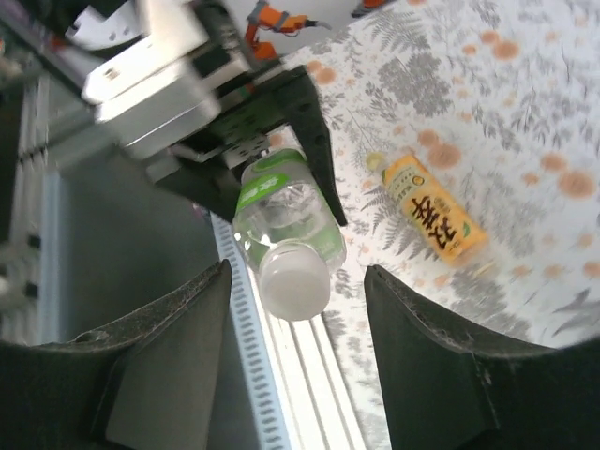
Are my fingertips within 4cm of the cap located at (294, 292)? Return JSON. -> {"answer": true}
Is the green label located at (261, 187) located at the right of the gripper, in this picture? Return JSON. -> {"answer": false}
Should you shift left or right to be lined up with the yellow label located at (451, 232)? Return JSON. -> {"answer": "right"}
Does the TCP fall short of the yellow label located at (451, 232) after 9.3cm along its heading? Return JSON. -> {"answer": true}
